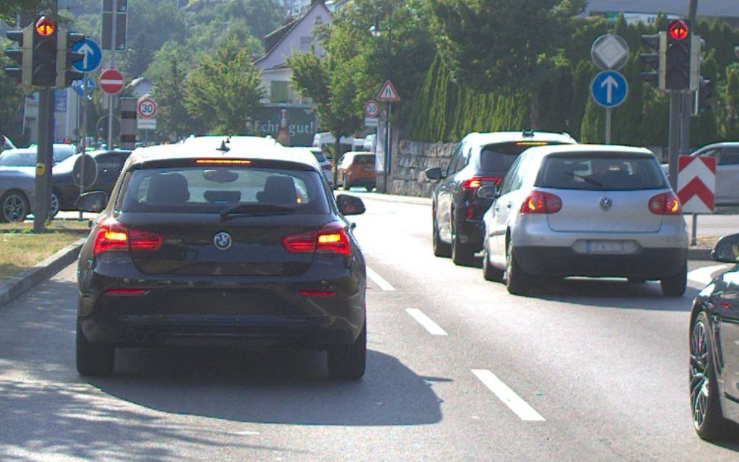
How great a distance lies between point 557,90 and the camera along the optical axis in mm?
75897

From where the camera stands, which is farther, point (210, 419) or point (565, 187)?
point (565, 187)

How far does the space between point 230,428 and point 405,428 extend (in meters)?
0.93

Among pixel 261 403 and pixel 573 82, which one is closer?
pixel 261 403

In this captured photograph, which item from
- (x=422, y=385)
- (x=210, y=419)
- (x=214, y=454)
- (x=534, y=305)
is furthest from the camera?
(x=534, y=305)

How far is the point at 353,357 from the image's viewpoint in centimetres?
1584

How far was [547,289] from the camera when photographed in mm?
25479

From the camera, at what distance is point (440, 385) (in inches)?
630

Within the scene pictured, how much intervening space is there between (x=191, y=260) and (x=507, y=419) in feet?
7.59

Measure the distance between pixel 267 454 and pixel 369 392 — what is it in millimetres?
3172

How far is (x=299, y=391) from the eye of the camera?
15.4 m

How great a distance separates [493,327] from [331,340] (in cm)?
565

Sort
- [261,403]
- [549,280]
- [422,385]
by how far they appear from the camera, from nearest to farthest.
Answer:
[261,403] < [422,385] < [549,280]

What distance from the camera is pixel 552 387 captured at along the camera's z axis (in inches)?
630

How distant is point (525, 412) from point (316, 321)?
1499mm

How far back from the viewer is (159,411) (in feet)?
46.3

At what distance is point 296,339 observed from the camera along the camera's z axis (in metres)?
15.3

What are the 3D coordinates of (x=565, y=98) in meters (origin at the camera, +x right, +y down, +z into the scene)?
(5.86, -3.94, 78.43)

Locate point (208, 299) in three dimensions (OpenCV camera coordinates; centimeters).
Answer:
(-94, 40, 1522)

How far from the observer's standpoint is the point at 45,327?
64.9 ft

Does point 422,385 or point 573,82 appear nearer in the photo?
point 422,385

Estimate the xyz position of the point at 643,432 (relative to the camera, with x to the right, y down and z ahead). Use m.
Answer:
(1.41, 1.03, 13.63)

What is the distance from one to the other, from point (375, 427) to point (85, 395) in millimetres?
2153
